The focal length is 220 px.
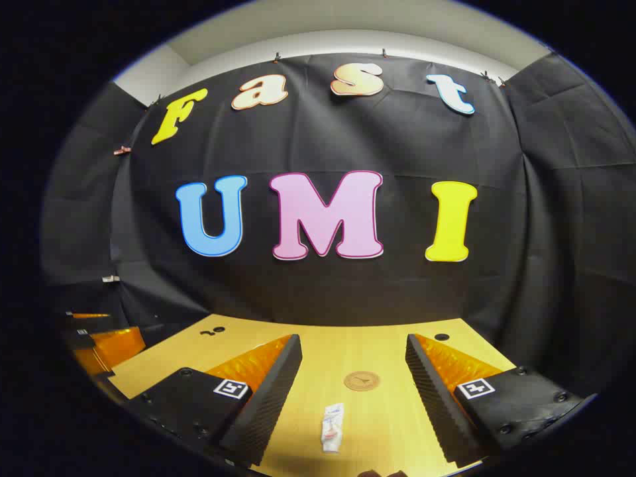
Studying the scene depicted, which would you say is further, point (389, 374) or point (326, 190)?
point (326, 190)

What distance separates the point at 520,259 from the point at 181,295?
4.648 feet

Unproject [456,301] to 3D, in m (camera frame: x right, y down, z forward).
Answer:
(0.510, 0.268, 0.640)

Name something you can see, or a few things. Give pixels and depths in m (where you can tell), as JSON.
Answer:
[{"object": "desk", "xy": [384, 411]}, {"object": "round brown coaster", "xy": [361, 381], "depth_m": 0.409}, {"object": "small white toothpaste tube", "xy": [331, 427]}]

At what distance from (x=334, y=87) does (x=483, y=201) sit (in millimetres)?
709

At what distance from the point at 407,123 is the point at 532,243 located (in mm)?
676

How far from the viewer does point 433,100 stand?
21.25 inches

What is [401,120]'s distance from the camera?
571 millimetres

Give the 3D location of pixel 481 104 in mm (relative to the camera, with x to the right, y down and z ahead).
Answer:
(626, -648, 503)

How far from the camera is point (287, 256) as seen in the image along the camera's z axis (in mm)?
682

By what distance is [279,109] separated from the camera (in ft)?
2.045

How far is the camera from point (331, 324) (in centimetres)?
74.5

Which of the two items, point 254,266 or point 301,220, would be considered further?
point 254,266

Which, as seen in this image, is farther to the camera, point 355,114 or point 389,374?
point 355,114

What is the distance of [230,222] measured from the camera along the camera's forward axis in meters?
0.679

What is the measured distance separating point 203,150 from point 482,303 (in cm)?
127.4

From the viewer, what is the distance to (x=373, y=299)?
68.5cm

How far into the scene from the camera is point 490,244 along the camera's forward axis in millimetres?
577
